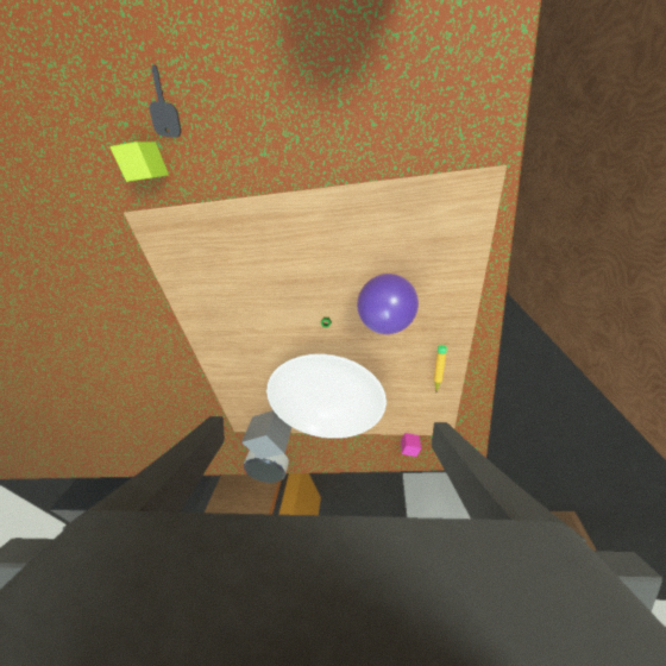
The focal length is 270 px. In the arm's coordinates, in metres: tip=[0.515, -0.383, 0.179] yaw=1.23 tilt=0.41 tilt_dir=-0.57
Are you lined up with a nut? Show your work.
Nut: pixel (324, 324)
Spot straight below the gripper: (354, 251)
Offset right in the picture ≈ -0.033 m
Offset up in the picture ≈ -0.099 m
Picture right, in the arm's axes = (cos(yaw), sin(yaw)) = (cos(1.23), sin(1.23)) = (0.334, 0.942)
Picture up, in the arm's axes = (-sin(yaw), cos(yaw)) = (-0.942, 0.334)
Move = offset right × picture right + offset up × picture up = -0.033 × (0.334, 0.942) + (-0.099) × (-0.942, 0.334) = (0.082, -0.064) m
Goal = tip + move = (0.515, -0.383) + (0.082, -0.064) = (0.597, -0.447) m
Length of the move = √(0.082² + (-0.064)²) = 0.104 m
Lined up (within 0.02 m)? 0.104 ≥ 0.02, so no
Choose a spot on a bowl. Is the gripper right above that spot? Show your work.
Bowl: pixel (326, 396)
Spot straight below the gripper: (354, 251)
Offset right in the picture ≈ -0.028 m
Offset up in the picture ≈ -0.236 m
Picture right, in the arm's axes = (cos(yaw), sin(yaw)) = (cos(1.23), sin(1.23)) = (0.334, 0.942)
Picture up, in the arm's axes = (-sin(yaw), cos(yaw)) = (-0.942, 0.334)
Move = offset right × picture right + offset up × picture up = -0.028 × (0.334, 0.942) + (-0.236) × (-0.942, 0.334) = (0.213, -0.105) m
Goal = tip + move = (0.515, -0.383) + (0.213, -0.105) = (0.728, -0.488) m
Length of the move = √(0.213² + (-0.105)²) = 0.237 m
Lined up (within 0.02 m)? 0.237 ≥ 0.02, so no
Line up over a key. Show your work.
Key: pixel (163, 112)
Spot straight below the gripper: (354, 251)
Offset right in the picture ≈ -0.185 m
Offset up in the picture ≈ 0.118 m
Picture right, in the arm's axes = (cos(yaw), sin(yaw)) = (cos(1.23), sin(1.23)) = (0.334, 0.942)
Picture up, in the arm's axes = (-sin(yaw), cos(yaw)) = (-0.942, 0.334)
Move = offset right × picture right + offset up × picture up = -0.185 × (0.334, 0.942) + 0.118 × (-0.942, 0.334) = (-0.173, -0.135) m
Goal = tip + move = (0.515, -0.383) + (-0.173, -0.135) = (0.342, -0.518) m
Length of the move = √((-0.173)² + (-0.135)²) = 0.219 m
Lined up already (within 0.02 m)? 0.219 ≥ 0.02, so no
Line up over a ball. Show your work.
Ball: pixel (388, 303)
Spot straight below the gripper: (354, 251)
Offset right in the picture ≈ 0.038 m
Offset up in the picture ≈ -0.030 m
Picture right, in the arm's axes = (cos(yaw), sin(yaw)) = (cos(1.23), sin(1.23)) = (0.334, 0.942)
Picture up, in the arm's axes = (-sin(yaw), cos(yaw)) = (-0.942, 0.334)
Move = offset right × picture right + offset up × picture up = 0.038 × (0.334, 0.942) + (-0.030) × (-0.942, 0.334) = (0.041, 0.026) m
Goal = tip + move = (0.515, -0.383) + (0.041, 0.026) = (0.556, -0.357) m
Length of the move = √(0.041² + 0.026²) = 0.049 m
Lined up already (within 0.02 m)? 0.049 ≥ 0.02, so no
